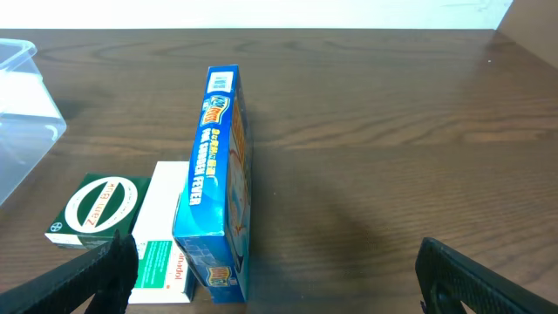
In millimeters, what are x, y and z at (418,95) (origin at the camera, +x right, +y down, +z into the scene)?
(209, -88, 413)

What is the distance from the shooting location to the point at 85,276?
0.071m

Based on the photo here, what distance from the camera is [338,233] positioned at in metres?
0.252

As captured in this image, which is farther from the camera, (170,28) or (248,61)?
(170,28)

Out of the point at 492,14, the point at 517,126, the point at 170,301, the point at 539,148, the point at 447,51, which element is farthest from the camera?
the point at 492,14

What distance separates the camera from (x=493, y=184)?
0.298 meters

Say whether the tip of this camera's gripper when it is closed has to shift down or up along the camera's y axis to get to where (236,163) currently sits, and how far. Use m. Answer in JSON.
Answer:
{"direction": "up", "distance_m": 0.029}

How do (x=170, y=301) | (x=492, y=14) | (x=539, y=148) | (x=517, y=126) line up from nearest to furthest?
(x=170, y=301)
(x=539, y=148)
(x=517, y=126)
(x=492, y=14)

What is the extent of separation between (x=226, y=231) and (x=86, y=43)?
519mm

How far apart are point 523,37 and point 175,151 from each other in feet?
2.253

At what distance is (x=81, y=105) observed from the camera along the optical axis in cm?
36.9

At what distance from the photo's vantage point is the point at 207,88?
225 mm

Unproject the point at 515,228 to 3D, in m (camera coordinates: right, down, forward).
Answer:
(0.222, 0.068, 0.260)

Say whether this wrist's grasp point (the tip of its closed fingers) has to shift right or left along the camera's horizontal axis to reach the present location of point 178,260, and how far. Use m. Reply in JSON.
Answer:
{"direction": "left", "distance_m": 0.071}

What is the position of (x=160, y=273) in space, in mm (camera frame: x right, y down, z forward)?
(-81, 83, 198)

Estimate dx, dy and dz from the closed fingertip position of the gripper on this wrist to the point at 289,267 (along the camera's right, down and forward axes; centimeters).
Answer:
(1.1, 5.6, 13.4)

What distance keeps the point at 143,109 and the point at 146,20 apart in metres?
0.273

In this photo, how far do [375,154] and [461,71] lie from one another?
0.282 m

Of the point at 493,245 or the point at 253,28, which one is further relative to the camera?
the point at 253,28

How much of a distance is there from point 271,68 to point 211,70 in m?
0.222

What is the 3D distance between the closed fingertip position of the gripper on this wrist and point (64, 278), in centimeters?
5.8

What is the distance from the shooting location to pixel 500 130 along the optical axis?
0.363m

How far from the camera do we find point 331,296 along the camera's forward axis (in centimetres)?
21.4

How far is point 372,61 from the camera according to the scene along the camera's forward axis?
48.3cm

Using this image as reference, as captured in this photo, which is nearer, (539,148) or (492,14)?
(539,148)

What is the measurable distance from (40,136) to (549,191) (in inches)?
21.36

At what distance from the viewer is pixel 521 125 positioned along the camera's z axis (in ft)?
1.220
